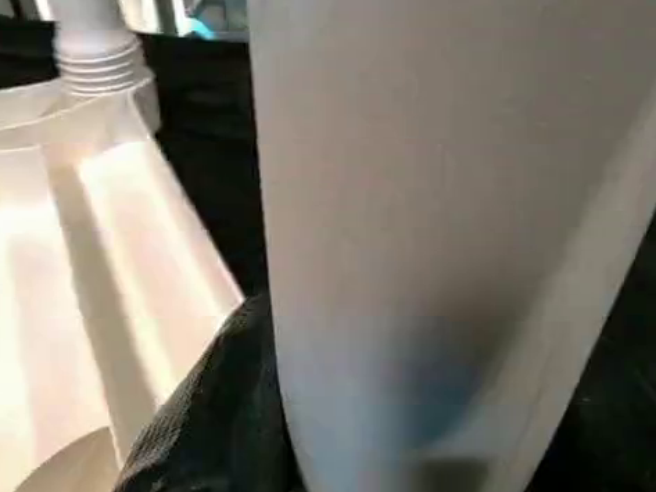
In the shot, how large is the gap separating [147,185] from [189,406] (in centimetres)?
23.4

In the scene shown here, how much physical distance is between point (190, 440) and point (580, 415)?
0.162ft

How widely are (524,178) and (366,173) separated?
13 millimetres

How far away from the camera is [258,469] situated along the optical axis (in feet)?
0.222

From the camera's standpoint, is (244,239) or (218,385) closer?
(218,385)

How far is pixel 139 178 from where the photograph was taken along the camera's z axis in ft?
0.950

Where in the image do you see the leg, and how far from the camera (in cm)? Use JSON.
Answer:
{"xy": [443, 218], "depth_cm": 4.8}

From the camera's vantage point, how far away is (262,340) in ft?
0.258

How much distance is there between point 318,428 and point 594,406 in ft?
0.118

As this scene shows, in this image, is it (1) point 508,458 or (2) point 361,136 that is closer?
(2) point 361,136

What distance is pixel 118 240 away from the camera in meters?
0.249

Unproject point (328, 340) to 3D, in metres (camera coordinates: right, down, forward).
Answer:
(0.000, 0.011, 0.060)

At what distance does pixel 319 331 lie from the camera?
0.060 metres

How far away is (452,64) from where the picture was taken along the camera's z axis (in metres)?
0.041

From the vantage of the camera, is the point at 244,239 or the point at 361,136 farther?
the point at 244,239

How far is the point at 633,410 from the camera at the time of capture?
66 millimetres

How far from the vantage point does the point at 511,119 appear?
4.3 cm

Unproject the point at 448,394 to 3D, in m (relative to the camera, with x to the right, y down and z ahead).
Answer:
(0.013, 0.016, 0.059)
